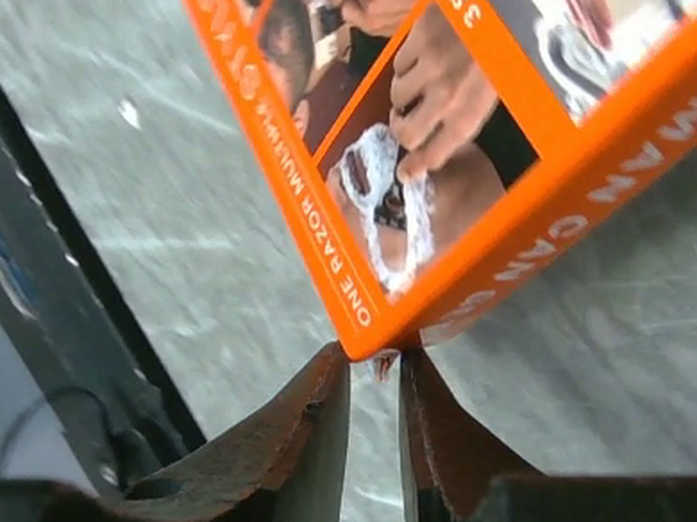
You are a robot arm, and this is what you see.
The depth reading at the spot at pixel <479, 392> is 7.2 inches.
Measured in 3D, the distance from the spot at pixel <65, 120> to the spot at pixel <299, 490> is 9.2 inches.
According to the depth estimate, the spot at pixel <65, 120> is 10.8 inches from the camera.
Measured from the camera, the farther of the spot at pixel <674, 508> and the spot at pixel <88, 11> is the spot at pixel <88, 11>.
